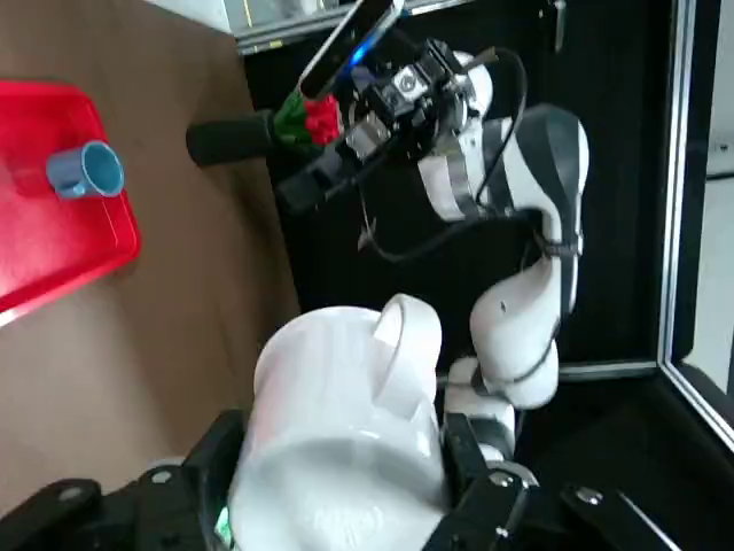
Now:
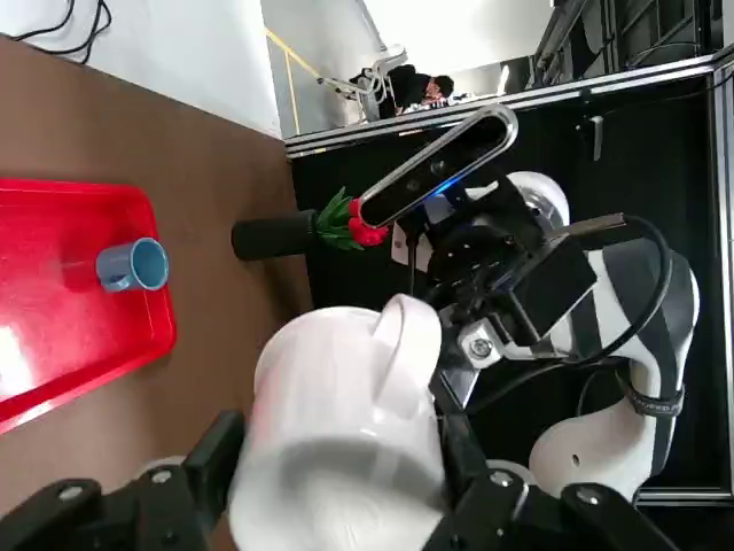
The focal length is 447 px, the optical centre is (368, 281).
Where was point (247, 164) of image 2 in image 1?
[195, 61]
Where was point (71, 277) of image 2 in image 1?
[22, 184]
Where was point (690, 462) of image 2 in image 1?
[626, 339]
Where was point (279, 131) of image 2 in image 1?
[227, 22]
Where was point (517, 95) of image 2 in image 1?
out of view
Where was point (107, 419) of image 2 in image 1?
[82, 322]
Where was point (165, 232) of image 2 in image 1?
[113, 135]
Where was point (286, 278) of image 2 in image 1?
[248, 183]
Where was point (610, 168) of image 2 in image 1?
[572, 58]
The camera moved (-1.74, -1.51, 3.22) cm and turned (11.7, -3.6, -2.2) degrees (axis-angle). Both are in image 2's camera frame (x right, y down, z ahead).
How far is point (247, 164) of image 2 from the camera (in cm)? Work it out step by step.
Match in image 1: (195, 61)
Lens distortion: small
Without the rotation = (195, 61) rotated by (-11.7, 3.6, 2.2) degrees = (244, 163)
Disparity in x = 244 - 247 = -3 px, too small to triangulate
Depth ≈ 111.7 cm
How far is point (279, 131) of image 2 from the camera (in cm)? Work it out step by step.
Match in image 1: (227, 22)
Lens distortion: small
Without the rotation = (227, 22) rotated by (-11.7, 3.6, 2.2) degrees = (276, 131)
Disparity in x = 276 - 279 = -3 px, too small to triangulate
Depth ≈ 134.3 cm
